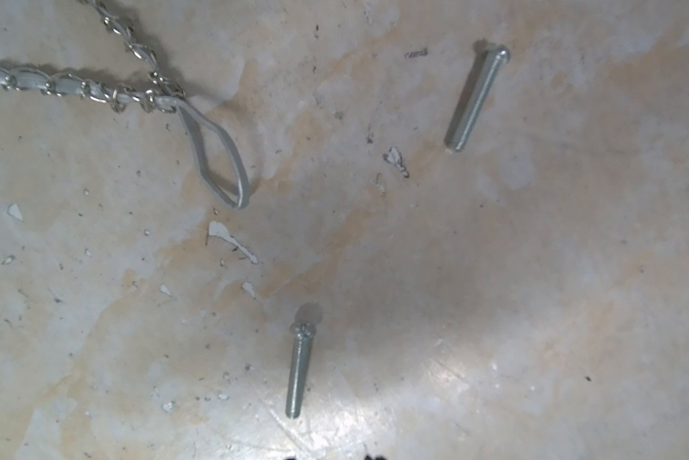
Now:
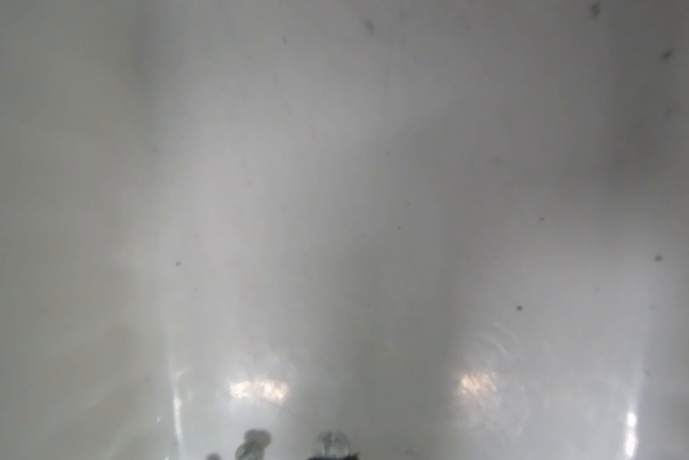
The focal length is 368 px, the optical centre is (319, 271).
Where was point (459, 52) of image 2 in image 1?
out of view
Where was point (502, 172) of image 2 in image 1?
out of view
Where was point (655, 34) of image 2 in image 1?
out of view
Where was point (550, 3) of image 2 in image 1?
out of view
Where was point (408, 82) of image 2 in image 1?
out of view
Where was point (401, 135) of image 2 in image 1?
out of view
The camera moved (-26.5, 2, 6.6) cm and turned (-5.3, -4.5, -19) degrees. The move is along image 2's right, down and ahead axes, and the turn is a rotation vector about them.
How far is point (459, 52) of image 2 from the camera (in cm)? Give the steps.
In image 1: out of view, so can't triangulate
Depth by eye ~ 8.5 cm
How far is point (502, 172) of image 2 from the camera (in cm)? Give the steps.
In image 1: out of view, so can't triangulate
Depth by eye ~ 8.9 cm
